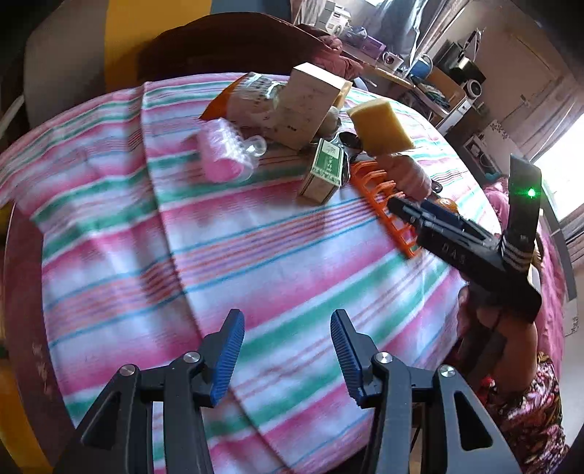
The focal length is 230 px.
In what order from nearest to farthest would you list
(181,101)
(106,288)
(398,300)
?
(106,288)
(398,300)
(181,101)

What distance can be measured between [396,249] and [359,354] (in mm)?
179

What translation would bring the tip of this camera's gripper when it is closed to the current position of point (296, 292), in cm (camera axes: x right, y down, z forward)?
(0.7, -0.6, 3.7)

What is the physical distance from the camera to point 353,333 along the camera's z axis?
3.65 inches

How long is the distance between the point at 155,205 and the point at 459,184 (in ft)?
1.992

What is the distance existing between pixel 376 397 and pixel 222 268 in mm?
129

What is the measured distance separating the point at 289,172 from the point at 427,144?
457mm

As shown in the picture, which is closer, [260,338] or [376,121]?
[260,338]

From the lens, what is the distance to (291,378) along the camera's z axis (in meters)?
0.137

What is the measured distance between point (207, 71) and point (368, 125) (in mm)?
465

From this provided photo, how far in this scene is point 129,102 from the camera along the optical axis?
207mm

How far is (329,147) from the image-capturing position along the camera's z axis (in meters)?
0.220

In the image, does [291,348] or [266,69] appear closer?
[291,348]

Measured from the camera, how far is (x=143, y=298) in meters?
0.136

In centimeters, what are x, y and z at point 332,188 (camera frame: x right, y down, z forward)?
(4.2, -6.1, 19.9)

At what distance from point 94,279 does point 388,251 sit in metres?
0.270

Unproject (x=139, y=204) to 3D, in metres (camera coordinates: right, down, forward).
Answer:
(-0.126, -0.042, 0.158)

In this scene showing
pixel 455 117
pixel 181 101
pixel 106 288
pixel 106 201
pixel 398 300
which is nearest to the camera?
pixel 106 288

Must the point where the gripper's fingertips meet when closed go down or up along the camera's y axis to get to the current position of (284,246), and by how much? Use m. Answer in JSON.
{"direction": "up", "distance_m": 0.041}

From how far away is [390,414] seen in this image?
47mm

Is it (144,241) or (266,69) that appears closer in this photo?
(144,241)

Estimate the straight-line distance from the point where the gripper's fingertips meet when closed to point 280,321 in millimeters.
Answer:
26

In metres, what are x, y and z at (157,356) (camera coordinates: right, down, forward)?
(-0.088, 0.069, 0.121)

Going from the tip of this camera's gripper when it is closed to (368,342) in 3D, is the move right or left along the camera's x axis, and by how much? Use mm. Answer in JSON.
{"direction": "right", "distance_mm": 35}

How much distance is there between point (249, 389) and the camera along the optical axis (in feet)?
0.413

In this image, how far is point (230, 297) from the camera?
5.88 inches

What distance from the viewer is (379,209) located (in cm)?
24.0
